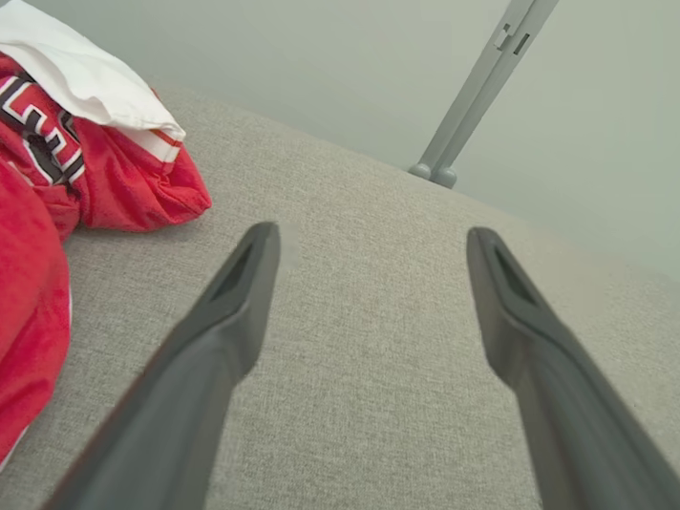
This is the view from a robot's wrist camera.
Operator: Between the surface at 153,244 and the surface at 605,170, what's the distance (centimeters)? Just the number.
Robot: 80.9
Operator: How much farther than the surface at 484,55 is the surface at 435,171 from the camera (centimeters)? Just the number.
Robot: 13.3
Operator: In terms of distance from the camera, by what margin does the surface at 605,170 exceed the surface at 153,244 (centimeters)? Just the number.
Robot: 54.9
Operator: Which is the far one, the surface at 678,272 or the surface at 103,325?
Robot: surface at 678,272
